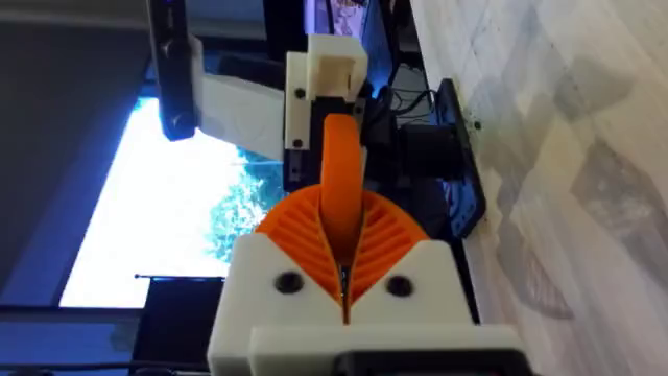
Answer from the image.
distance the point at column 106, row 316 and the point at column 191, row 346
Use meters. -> 0.821 meters
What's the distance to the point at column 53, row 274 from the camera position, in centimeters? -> 251.4 centimeters
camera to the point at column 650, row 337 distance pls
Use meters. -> 0.193 meters
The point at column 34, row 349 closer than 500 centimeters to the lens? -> Yes
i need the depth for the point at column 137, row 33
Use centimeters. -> 392.5 centimeters
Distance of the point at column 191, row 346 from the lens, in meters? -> 2.020 meters
